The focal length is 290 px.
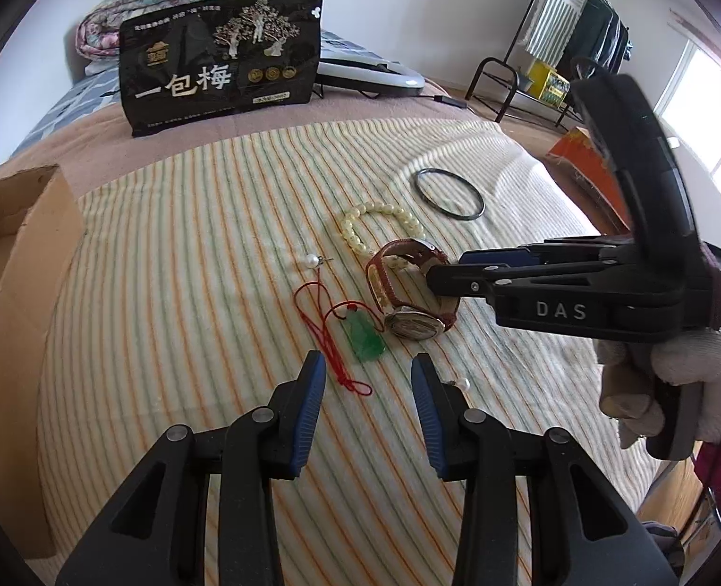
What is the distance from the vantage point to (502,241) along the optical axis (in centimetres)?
23.1

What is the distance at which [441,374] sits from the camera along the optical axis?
15.5 centimetres

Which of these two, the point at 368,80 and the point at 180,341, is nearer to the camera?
the point at 180,341

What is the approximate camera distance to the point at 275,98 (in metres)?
0.285

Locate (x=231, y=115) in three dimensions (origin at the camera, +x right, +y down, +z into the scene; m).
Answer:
(-0.152, -0.204, 0.268)

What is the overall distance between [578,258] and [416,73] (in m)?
0.478

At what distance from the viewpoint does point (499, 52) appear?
142.9 centimetres

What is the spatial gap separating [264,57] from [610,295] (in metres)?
0.369

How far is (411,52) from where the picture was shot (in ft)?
4.426

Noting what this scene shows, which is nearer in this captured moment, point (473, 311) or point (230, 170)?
point (473, 311)

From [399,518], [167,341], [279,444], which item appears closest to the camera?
[279,444]

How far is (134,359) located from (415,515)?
166mm

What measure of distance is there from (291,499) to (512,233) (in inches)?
10.47

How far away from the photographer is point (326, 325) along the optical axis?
0.515 ft

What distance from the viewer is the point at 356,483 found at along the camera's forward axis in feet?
0.381

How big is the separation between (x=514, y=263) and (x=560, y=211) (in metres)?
0.225

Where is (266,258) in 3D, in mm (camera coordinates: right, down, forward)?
(-58, -21, 171)

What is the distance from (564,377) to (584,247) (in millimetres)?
99

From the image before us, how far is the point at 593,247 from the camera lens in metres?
0.129

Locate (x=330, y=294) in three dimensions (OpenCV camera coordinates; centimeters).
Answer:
(-1.7, 0.1, 16.8)

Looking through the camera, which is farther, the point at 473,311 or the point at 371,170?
the point at 371,170

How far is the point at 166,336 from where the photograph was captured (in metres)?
0.131

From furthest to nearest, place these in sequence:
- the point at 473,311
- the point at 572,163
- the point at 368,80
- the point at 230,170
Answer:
the point at 572,163
the point at 368,80
the point at 230,170
the point at 473,311
